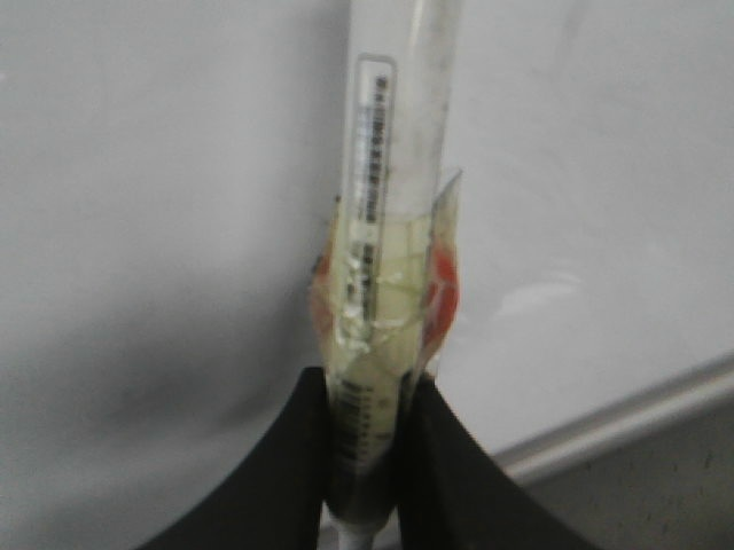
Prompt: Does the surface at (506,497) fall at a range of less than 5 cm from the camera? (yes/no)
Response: no

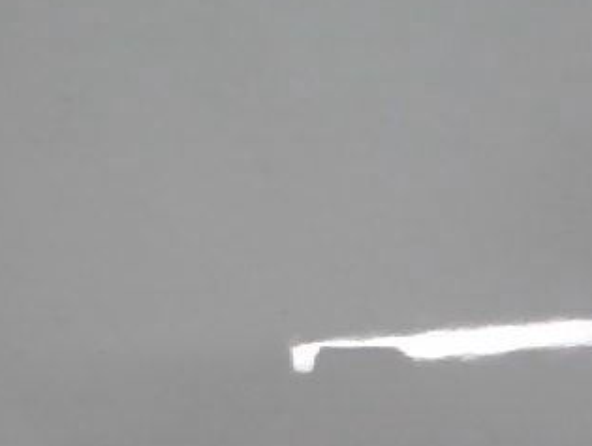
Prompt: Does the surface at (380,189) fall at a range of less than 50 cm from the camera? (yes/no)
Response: yes

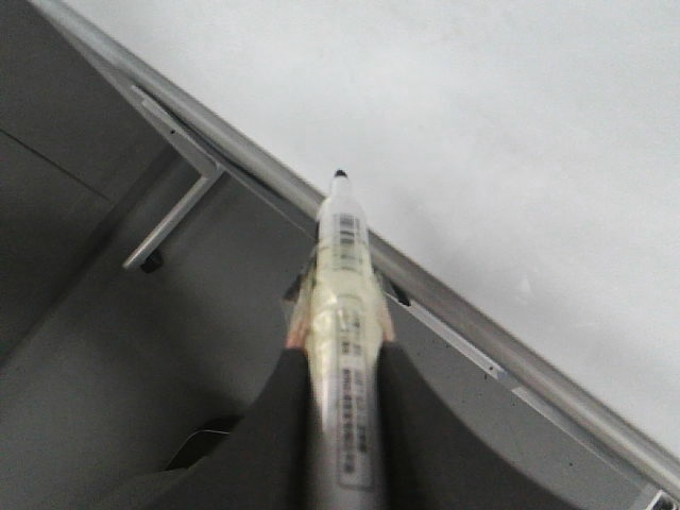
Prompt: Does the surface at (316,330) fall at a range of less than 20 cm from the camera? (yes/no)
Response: yes

